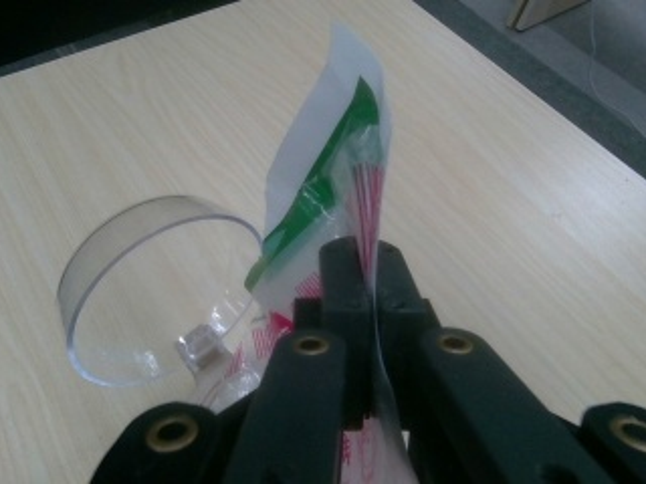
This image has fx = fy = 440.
Question: Which lies at a shorter distance from the camera: pixel column 404, row 236 or pixel column 91, row 444?
Answer: Pixel column 91, row 444

Question: Would you say pixel column 307, row 190 or pixel column 95, row 91 is farther from the camera?
Answer: Pixel column 95, row 91

Question: pixel column 418, row 124 further than 10 in from cam
Answer: Yes

Question: Camera-to-pixel column 208, row 130 range, in inches?
Answer: 15.7 in

